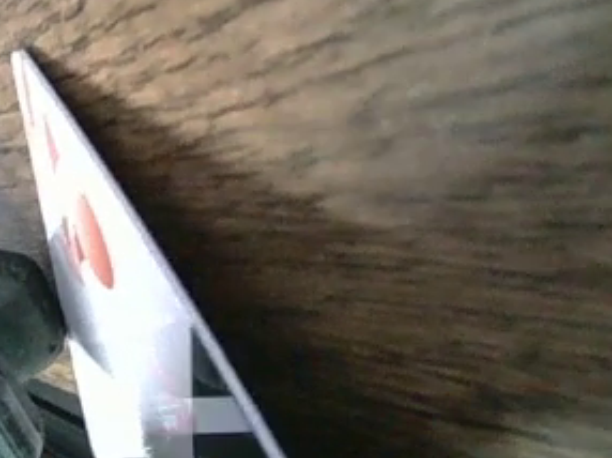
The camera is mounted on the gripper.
**camera to the surface at (x=97, y=99) distance pls**
It's about 6.9 cm away.

**Find the real distance, not the image one, between the surface at (x=97, y=99) and the surface at (x=3, y=446).**
Straight line: 4.5 cm.

**Which is more close to camera, the surface at (x=210, y=189) or the surface at (x=598, y=272)?**
It looks like the surface at (x=598, y=272) is nearer.

**Is the surface at (x=43, y=65) more distant from the camera than 4 cm? Answer yes or no.**
yes

**How far back from the lens is the surface at (x=3, y=446)?**
Somewhere near 9.1 cm.

**I'd like to know the distance between the surface at (x=5, y=272) and the surface at (x=521, y=448).**
I get 6.9 cm.

**If I'm looking through this camera, how far away is the surface at (x=5, y=272)?**
Somewhere near 10.1 cm.

